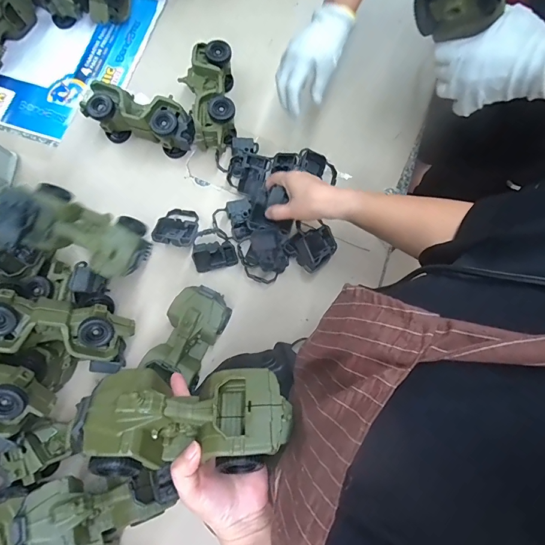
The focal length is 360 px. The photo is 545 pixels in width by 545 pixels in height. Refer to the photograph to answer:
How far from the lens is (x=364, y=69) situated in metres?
0.71

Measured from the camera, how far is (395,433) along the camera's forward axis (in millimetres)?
181

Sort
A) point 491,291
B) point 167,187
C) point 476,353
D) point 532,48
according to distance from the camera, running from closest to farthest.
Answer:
point 476,353 < point 491,291 < point 532,48 < point 167,187

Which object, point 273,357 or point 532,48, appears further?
point 273,357

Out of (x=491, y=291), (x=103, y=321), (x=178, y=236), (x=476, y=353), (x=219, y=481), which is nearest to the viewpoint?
(x=476, y=353)

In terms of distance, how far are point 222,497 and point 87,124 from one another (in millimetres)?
685

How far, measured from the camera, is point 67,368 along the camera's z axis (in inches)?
21.72

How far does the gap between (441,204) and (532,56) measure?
18.1 centimetres

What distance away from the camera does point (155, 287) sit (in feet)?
2.05

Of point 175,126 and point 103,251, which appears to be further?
point 175,126

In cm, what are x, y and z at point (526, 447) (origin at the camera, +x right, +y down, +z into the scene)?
(10.1, 6.9, 14.4)

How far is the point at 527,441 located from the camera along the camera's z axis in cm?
14.5

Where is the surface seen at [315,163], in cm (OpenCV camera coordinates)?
(7.6, -19.3, 64.5)

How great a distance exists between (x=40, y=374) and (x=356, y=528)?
0.49 meters

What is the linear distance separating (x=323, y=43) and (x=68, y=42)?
0.55 meters

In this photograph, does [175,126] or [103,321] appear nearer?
[103,321]

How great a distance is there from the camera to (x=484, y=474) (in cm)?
14.7

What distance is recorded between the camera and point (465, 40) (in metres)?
0.42

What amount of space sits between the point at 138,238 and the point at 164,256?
9.0cm

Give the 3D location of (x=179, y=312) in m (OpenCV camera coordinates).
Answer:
(-0.137, 0.060, 0.537)

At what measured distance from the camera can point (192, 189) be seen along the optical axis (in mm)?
658

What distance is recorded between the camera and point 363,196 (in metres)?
0.45

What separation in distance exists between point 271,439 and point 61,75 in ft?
2.64
